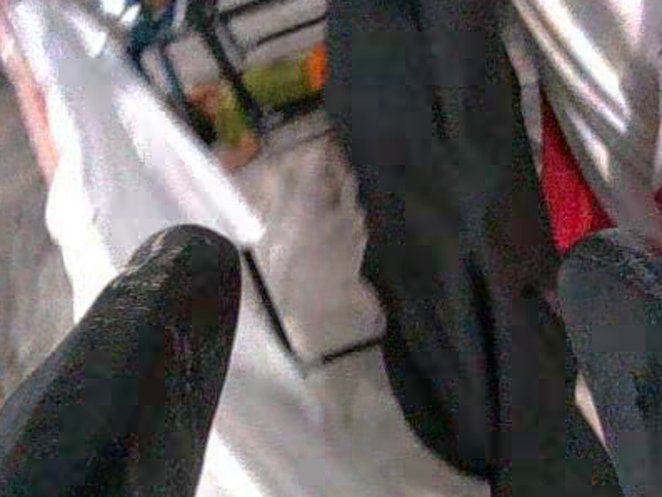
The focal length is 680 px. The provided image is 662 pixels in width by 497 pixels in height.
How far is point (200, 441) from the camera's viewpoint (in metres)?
0.086

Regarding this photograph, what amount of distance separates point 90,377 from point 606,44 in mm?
446

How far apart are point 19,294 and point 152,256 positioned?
4.259ft

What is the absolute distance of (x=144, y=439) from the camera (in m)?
0.066

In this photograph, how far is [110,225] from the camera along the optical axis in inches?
14.14

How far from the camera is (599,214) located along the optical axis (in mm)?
573

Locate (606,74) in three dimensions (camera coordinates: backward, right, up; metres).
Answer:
(-0.449, 0.186, 0.118)

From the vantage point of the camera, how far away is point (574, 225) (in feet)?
1.951

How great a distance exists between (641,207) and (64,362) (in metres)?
0.514

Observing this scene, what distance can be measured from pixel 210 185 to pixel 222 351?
1.531 feet

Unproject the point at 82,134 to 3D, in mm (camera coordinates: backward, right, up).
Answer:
(-360, -130, 60)

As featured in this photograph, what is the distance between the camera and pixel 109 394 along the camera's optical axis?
0.211ft

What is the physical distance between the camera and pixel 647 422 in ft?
0.251

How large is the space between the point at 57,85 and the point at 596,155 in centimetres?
37.6

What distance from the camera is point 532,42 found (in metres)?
0.483

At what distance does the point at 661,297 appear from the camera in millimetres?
74

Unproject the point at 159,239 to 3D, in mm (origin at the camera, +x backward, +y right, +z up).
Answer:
(-94, -23, 1)
